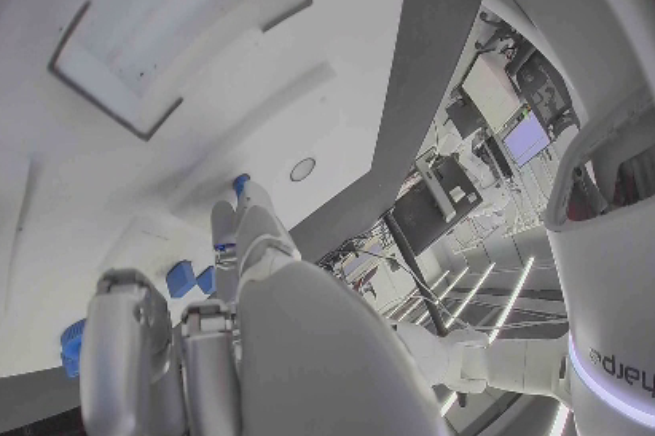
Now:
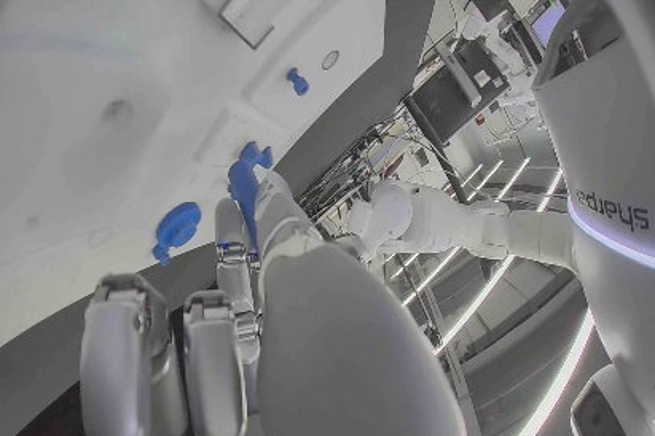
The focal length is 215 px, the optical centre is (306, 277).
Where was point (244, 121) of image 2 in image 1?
[166, 238]
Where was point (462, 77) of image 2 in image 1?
[439, 192]
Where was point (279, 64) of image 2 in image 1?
[217, 165]
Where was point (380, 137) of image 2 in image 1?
[355, 251]
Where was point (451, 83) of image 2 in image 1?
[428, 198]
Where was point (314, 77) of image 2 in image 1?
[278, 188]
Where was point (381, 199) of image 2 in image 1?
hidden
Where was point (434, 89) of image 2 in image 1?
[410, 203]
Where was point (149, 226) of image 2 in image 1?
[48, 335]
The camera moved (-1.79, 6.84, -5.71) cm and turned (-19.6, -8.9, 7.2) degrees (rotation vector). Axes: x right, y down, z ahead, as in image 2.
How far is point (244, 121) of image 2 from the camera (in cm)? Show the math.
Same point in image 1: (166, 238)
Lens distortion: too large to triangulate
Depth ~ 18.4 cm
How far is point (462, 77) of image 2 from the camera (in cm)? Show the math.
Same point in image 1: (439, 192)
Lens distortion: too large to triangulate
Depth ~ 78.8 cm
